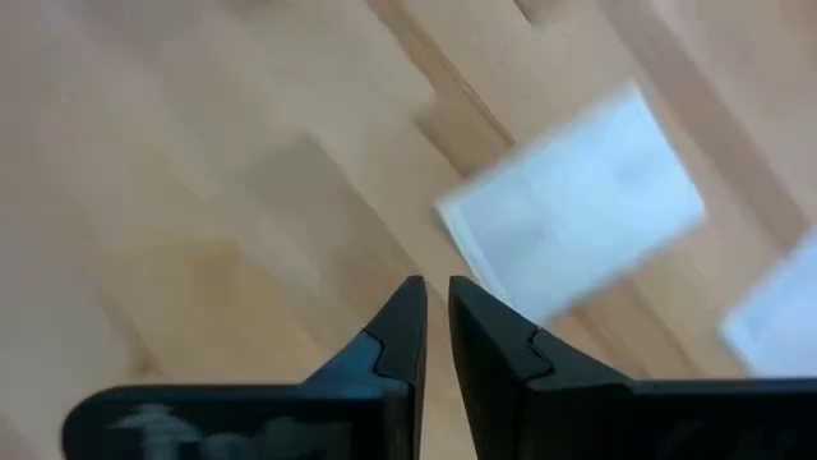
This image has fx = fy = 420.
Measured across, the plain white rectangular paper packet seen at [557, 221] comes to 5.5cm.
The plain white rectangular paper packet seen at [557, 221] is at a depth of 14.5cm.
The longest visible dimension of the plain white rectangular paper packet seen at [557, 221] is 8.4cm.
